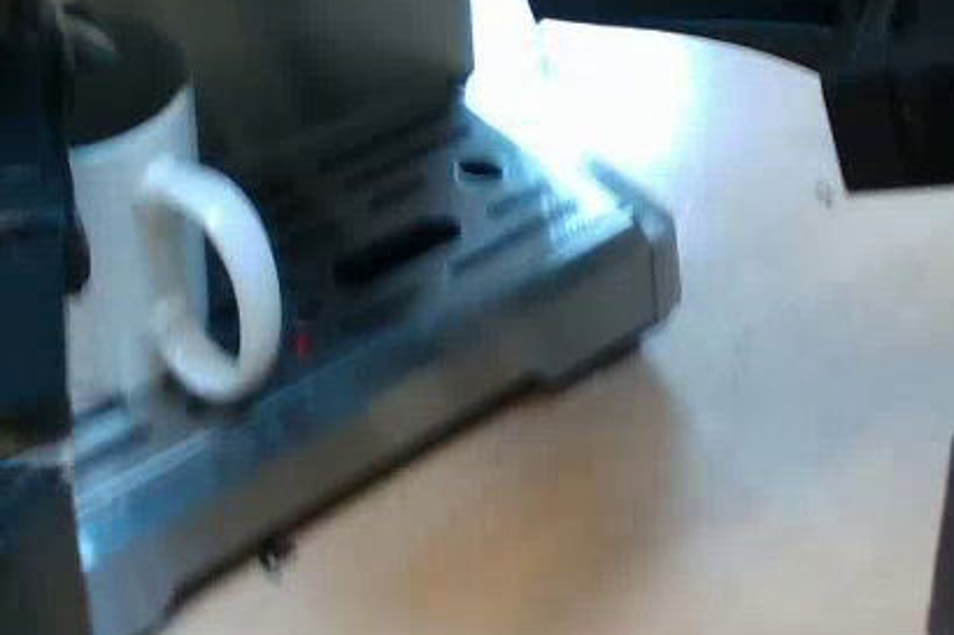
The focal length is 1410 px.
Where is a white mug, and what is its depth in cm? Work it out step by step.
Position in the image: (150, 205)
Opposite edges: (173, 45), (173, 375)
Size in pixels = 375 - 45 = 330 px
Physical size ~ 10.2 cm
Depth = focal length * physical size / size in pixels = 1410 * 10.2 / 330 = 43.6 cm
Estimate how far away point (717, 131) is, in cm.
68.5
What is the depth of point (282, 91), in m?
0.539
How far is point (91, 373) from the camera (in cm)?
43.6
